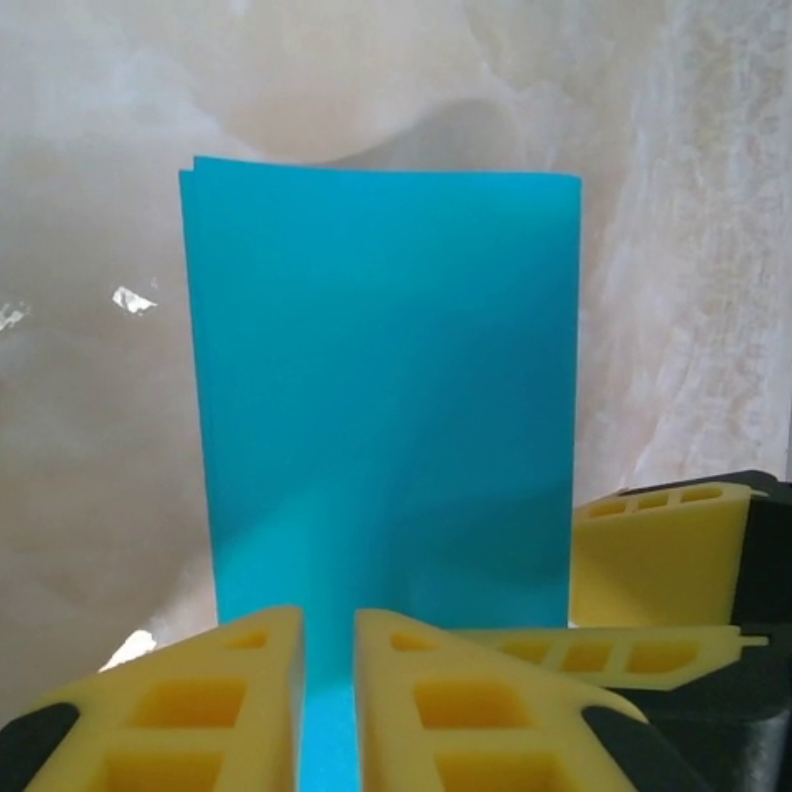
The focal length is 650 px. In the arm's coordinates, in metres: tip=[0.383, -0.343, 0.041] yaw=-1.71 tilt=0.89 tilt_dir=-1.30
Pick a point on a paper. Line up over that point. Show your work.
Paper: pixel (378, 411)
Where the gripper would land: (237, 596)
Offset right in the image: about 0.026 m
Offset up in the image: about 0.029 m
Image right, in the arm's axes = (cos(yaw), sin(yaw)) = (cos(-1.71), sin(-1.71)) = (-0.139, -0.990)
Image up, in the arm's axes = (-sin(yaw), cos(yaw)) = (0.990, -0.139)
Move = offset right * image right + offset up * image up = 0.026 * (-0.139, -0.990) + 0.029 * (0.990, -0.139) = (0.025, -0.030) m
New position = tip + move = (0.383, -0.343) + (0.025, -0.030) = (0.408, -0.373) m
Distance to move = sqrt(0.025^2 + (-0.030)^2) = 0.039 m
Lined up before the move (within 0.02 m)? 0.039 >= 0.02, so no
